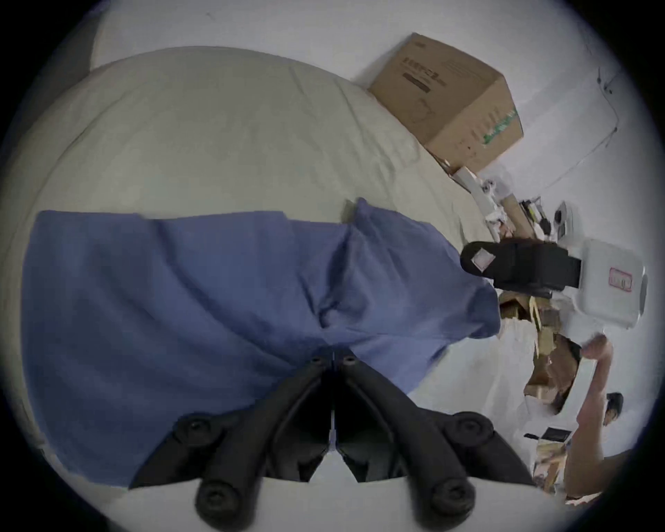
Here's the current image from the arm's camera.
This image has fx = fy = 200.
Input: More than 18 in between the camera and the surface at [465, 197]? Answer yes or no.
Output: yes
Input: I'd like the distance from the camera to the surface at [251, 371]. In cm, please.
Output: approximately 10.6 cm
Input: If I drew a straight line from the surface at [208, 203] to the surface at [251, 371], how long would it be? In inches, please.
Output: approximately 5.0 in
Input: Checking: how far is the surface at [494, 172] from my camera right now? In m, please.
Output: approximately 0.898 m
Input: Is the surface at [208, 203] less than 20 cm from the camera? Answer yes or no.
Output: yes
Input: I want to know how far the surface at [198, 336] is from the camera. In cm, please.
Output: approximately 9.9 cm
